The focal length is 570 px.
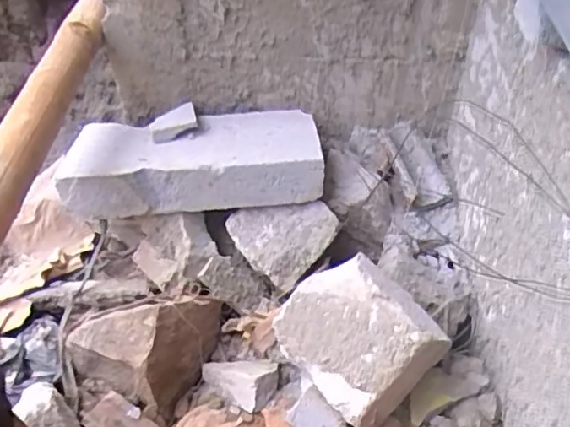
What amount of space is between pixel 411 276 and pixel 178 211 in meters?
0.351

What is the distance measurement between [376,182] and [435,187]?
0.355ft

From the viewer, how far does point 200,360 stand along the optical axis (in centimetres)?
81.7

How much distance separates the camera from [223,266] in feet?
2.797

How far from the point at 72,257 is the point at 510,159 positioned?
0.662 meters

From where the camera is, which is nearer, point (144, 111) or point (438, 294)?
point (438, 294)

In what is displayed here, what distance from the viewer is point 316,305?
0.730 meters

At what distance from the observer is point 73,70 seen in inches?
31.17

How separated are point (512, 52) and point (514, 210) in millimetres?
191

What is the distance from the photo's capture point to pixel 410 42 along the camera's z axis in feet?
2.854

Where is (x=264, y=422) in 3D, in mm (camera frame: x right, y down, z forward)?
(-25, 266, 718)

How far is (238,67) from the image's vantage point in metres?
0.916

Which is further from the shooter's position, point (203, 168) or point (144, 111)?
point (144, 111)

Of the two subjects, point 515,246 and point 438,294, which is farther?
point 438,294

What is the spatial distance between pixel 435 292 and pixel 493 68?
12.46 inches

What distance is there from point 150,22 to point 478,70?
1.568ft

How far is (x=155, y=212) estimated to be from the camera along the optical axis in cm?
85.9

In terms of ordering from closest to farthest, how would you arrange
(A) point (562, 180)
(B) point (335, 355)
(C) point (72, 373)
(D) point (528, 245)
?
(A) point (562, 180), (D) point (528, 245), (B) point (335, 355), (C) point (72, 373)

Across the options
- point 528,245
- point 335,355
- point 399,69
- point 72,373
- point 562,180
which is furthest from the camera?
point 399,69

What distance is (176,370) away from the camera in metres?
0.777

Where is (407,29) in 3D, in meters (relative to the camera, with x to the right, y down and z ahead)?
(0.182, -0.272, 0.853)

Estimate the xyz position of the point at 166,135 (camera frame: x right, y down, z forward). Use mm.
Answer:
(-173, -114, 875)

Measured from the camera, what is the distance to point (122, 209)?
0.849 metres
